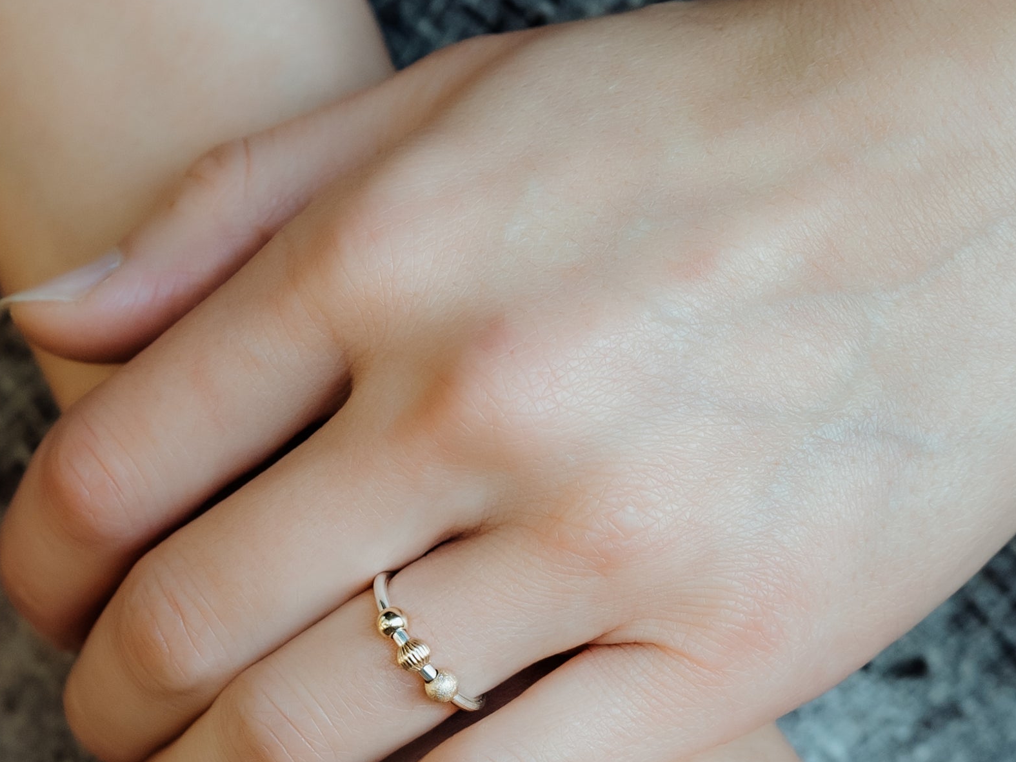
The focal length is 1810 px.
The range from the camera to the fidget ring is 21.3 cm.
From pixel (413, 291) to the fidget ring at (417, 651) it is 4.3 cm.
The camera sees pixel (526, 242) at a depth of 21.3 cm.
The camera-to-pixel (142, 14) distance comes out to 24.0 cm.
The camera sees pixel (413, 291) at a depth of 21.3 cm.
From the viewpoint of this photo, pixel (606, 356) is 20.8 cm away.
